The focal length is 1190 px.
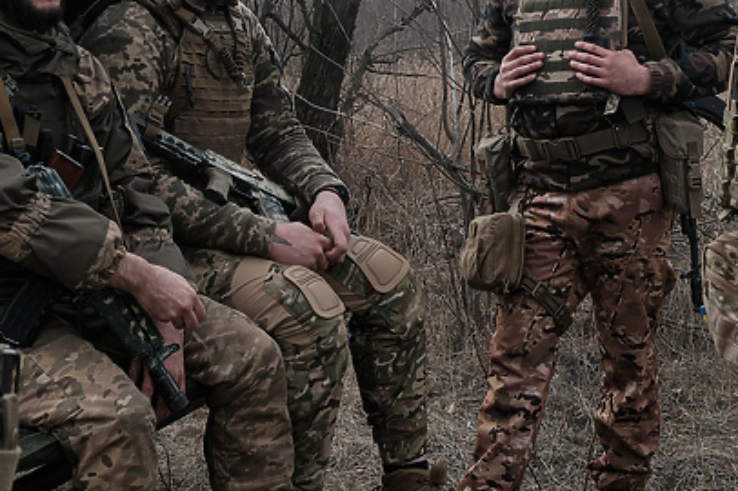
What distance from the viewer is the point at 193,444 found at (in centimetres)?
497

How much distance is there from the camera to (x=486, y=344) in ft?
19.2

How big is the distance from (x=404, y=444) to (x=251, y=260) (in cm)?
80

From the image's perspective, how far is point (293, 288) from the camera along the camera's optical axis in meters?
3.72

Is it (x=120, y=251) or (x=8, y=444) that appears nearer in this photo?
(x=8, y=444)

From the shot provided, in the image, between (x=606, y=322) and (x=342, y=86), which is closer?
(x=606, y=322)

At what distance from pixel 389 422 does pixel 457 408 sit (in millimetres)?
1489

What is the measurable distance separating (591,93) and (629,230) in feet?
1.62

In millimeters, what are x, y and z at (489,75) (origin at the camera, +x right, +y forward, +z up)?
(446, 4401, 629)

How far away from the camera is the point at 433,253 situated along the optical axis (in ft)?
19.8

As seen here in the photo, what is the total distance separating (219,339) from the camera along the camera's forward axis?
342cm

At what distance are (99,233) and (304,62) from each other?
11.9 ft

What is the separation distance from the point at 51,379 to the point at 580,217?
6.49ft

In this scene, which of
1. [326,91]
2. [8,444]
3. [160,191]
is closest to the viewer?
[8,444]

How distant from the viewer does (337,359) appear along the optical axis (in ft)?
12.2

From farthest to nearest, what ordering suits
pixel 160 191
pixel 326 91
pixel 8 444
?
pixel 326 91 > pixel 160 191 > pixel 8 444

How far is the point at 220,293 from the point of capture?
3.74 meters

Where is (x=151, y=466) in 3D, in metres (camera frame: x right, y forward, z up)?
(-0.55, 3.01, -0.55)

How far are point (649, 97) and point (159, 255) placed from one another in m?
1.80

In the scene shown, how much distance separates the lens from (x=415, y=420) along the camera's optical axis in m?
4.02

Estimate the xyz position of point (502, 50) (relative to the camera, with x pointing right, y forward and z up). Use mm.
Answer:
(507, 4514, 742)

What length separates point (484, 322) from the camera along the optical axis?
230 inches

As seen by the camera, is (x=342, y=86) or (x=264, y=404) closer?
(x=264, y=404)
